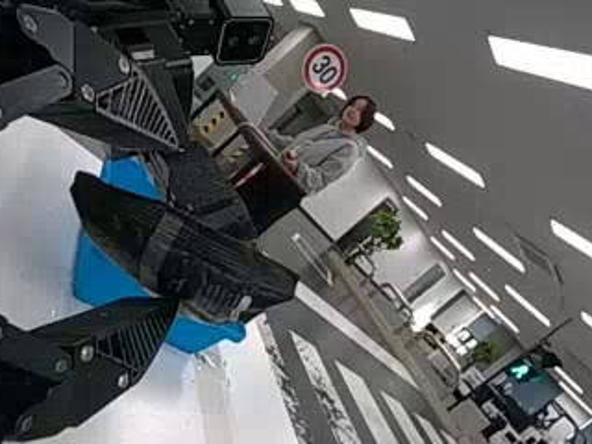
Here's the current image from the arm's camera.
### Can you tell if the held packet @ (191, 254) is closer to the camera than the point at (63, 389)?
No

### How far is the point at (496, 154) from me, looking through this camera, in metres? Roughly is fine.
4.43 metres

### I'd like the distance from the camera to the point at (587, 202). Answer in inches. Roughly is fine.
139 inches

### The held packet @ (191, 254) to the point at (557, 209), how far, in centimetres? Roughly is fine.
482 centimetres

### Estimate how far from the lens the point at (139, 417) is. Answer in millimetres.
394 millimetres

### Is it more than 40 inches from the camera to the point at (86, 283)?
No

